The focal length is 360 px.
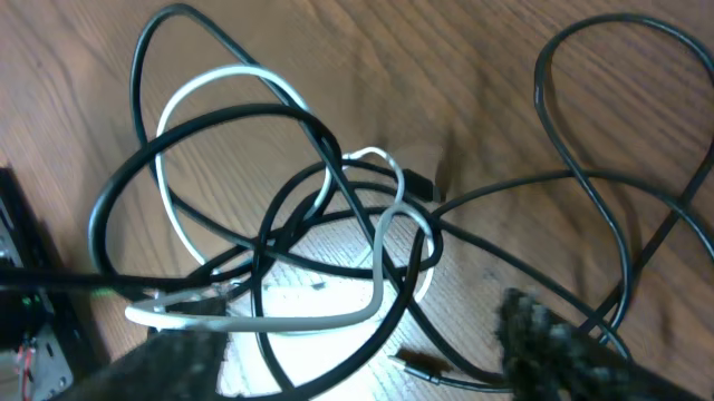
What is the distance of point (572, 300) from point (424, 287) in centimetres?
8.7

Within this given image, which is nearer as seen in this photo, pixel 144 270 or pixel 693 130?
pixel 693 130

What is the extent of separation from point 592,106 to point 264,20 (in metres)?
0.26

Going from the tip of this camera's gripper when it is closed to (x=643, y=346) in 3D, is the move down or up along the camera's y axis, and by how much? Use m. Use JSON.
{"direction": "down", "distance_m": 0.047}

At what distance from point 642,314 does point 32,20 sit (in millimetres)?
689

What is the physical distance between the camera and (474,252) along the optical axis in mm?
235

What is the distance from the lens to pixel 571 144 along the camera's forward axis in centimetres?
21.9

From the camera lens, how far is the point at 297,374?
0.28m

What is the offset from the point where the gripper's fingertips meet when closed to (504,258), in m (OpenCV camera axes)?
(0.093, 0.002, 0.127)

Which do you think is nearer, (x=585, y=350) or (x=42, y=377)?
(x=585, y=350)

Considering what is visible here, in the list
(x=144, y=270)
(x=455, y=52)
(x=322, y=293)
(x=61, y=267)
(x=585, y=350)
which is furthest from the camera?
(x=61, y=267)

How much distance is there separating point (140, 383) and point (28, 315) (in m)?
0.41

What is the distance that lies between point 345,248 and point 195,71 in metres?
0.23

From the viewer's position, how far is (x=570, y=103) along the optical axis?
8.71 inches

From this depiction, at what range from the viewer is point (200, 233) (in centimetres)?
32.5

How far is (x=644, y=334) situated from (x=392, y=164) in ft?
0.58

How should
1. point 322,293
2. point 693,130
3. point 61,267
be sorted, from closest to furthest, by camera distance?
point 693,130, point 322,293, point 61,267

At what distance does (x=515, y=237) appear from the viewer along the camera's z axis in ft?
0.74

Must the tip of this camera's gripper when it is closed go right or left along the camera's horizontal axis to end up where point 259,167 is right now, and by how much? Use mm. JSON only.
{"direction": "left", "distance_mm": 80}

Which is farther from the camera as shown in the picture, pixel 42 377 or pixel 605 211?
pixel 42 377

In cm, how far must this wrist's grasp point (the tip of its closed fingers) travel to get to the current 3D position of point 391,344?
17.3

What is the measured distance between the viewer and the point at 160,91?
0.36 m

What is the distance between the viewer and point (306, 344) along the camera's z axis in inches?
10.89

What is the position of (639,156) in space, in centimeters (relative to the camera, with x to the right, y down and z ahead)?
(16.4, -2.4, 20.5)

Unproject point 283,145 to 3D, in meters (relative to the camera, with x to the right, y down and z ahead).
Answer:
(-0.057, -0.044, 0.299)

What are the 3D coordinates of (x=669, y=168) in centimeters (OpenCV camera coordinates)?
(17.7, -1.7, 20.0)

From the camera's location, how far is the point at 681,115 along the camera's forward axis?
200 millimetres
